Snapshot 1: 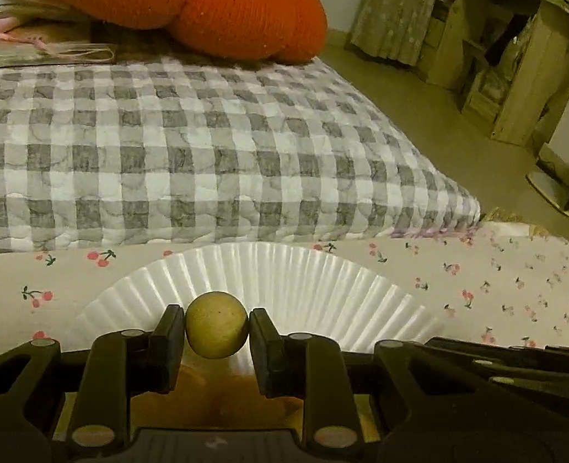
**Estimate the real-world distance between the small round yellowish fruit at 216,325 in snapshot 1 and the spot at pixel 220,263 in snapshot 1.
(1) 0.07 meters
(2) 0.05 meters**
1

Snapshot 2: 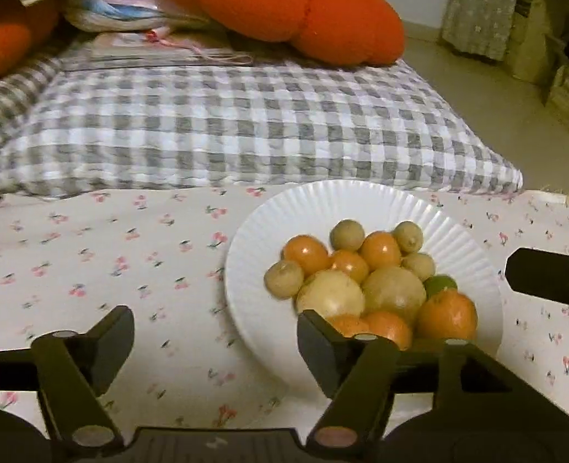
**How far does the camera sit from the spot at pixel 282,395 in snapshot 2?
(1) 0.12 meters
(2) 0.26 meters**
2

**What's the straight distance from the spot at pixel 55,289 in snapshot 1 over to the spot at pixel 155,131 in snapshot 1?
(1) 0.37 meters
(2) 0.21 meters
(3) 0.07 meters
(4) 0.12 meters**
4

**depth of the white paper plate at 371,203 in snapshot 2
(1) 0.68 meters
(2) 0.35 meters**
2

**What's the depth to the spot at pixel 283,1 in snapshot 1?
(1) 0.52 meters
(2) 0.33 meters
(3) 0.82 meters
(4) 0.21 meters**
2

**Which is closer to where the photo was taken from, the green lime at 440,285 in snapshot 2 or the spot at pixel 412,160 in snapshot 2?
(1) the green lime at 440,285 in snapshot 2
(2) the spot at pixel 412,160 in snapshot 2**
1

